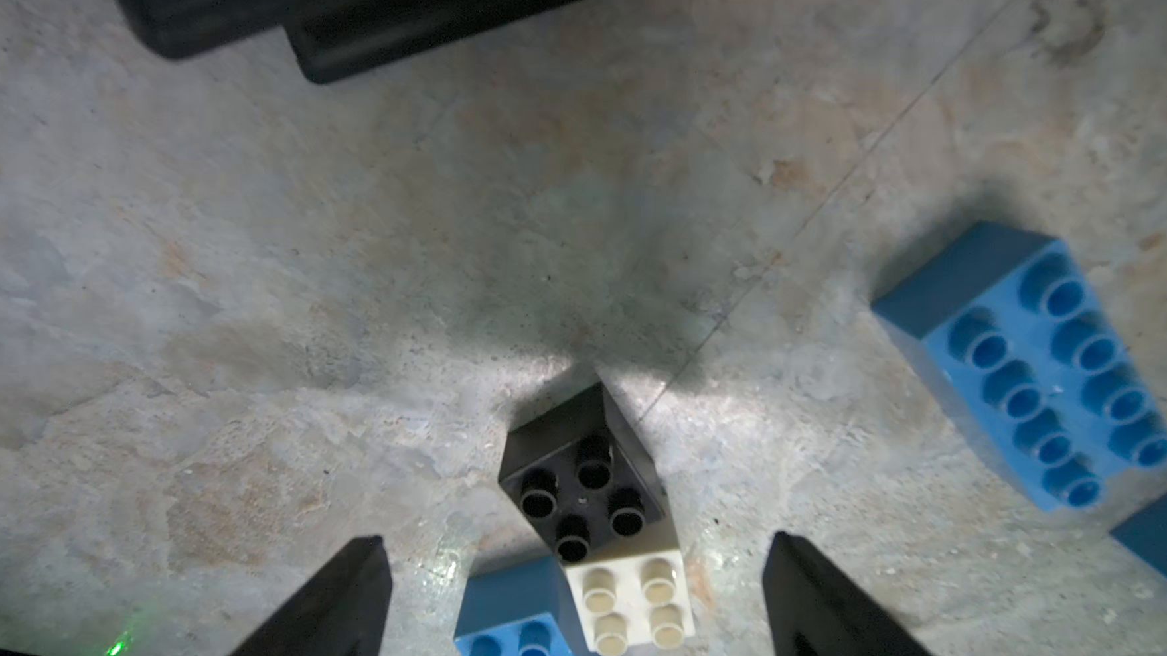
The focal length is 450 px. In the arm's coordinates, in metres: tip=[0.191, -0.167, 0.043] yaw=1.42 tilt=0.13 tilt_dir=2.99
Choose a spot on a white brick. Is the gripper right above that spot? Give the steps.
White brick: pixel (634, 608)
Spot straight below the gripper: (574, 495)
Gap right in the picture ≈ 0.017 m
Gap up in the picture ≈ -0.038 m
Picture right, in the arm's axes = (cos(yaw), sin(yaw)) = (cos(1.42), sin(1.42)) = (0.150, 0.989)
Picture up, in the arm's axes = (-sin(yaw), cos(yaw)) = (-0.989, 0.150)
Move = gap right × picture right + gap up × picture up = 0.017 × (0.150, 0.989) + (-0.038) × (-0.989, 0.150) = (0.040, 0.011) m
Goal = tip + move = (0.191, -0.167) + (0.040, 0.011) = (0.231, -0.156) m
Length of the move = √(0.040² + 0.011²) = 0.041 m
Lined up (within 0.02 m)? 0.041 ≥ 0.02, so no
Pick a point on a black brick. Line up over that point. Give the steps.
Black brick: pixel (582, 492)
Spot straight below the gripper: (574, 495)
Gap right in the picture ≈ 0.003 m
Gap up in the picture ≈ 0.000 m
Picture right, in the arm's axes = (cos(yaw), sin(yaw)) = (cos(1.42), sin(1.42)) = (0.150, 0.989)
Picture up, in the arm's axes = (-sin(yaw), cos(yaw)) = (-0.989, 0.150)
Move = gap right × picture right + gap up × picture up = 0.003 × (0.150, 0.989) + 0.000 × (-0.989, 0.150) = (0.000, 0.003) m
Goal = tip + move = (0.191, -0.167) + (0.000, 0.003) = (0.191, -0.164) m
Length of the move = √(0.000² + 0.003²) = 0.003 m
Lined up before moving (within 0.02 m)? 0.003 < 0.02, so yes
